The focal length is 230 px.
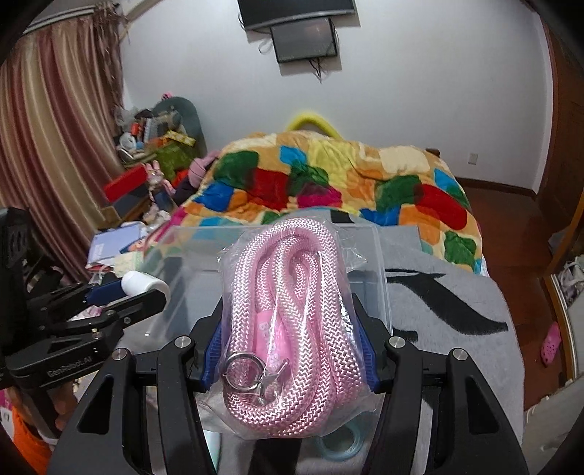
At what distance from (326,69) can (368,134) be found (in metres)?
0.550

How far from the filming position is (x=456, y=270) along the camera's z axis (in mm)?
247

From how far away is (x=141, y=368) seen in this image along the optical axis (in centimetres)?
6.1

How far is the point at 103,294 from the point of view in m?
0.149

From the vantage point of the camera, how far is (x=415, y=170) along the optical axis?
1.947 feet

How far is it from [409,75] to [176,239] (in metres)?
1.633

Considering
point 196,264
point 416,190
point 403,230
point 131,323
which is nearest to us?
point 131,323

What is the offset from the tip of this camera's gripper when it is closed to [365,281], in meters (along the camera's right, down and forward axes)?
(0.091, 0.009, 0.123)

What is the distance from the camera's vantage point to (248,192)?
67.8 cm

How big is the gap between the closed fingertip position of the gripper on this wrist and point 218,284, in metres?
0.185

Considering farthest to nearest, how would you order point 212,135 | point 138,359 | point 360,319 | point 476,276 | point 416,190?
point 212,135 > point 416,190 > point 476,276 > point 360,319 > point 138,359

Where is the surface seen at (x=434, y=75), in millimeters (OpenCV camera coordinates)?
(990, -1117, 943)

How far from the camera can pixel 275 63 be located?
1.179 m

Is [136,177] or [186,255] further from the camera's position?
[136,177]

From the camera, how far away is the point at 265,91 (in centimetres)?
134.1

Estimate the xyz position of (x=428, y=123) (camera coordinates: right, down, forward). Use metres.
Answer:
(1.010, -0.848, 1.208)

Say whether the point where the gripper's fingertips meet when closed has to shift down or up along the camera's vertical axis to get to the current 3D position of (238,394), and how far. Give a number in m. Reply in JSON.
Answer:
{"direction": "down", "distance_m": 0.024}

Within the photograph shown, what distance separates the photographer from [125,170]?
1.483 m

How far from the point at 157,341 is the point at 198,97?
5.984 ft

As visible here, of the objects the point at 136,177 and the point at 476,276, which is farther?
the point at 136,177

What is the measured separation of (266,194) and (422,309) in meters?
0.567

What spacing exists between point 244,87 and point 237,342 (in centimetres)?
173.0

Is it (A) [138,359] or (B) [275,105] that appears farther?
(B) [275,105]

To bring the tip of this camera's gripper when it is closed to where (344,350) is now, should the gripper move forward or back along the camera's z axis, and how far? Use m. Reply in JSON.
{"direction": "back", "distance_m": 0.047}

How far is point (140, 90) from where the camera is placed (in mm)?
1374

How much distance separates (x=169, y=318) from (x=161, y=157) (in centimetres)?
149.1

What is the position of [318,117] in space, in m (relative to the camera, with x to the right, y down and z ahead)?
(0.226, -0.877, 1.402)
